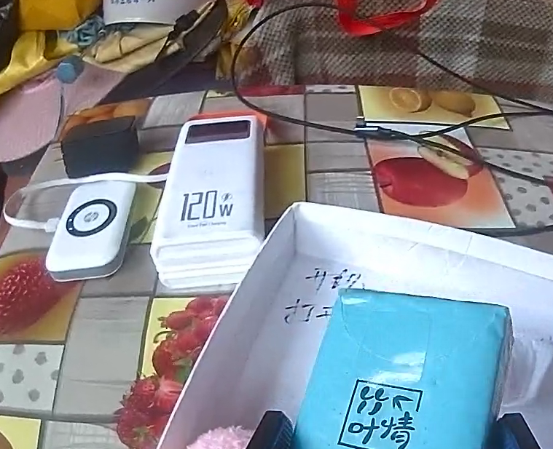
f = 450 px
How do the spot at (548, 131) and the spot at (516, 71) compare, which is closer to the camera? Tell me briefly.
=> That's the spot at (548, 131).
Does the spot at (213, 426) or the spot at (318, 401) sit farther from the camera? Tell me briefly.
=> The spot at (213, 426) lies farther out.
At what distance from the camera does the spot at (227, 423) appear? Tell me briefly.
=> About 213 millimetres from the camera.
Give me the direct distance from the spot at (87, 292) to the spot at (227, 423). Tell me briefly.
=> roughly 143 millimetres
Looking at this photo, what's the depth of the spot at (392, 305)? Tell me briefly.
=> Approximately 116 millimetres.
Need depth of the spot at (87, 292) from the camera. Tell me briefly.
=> The camera is 291 millimetres from the spot at (87, 292).
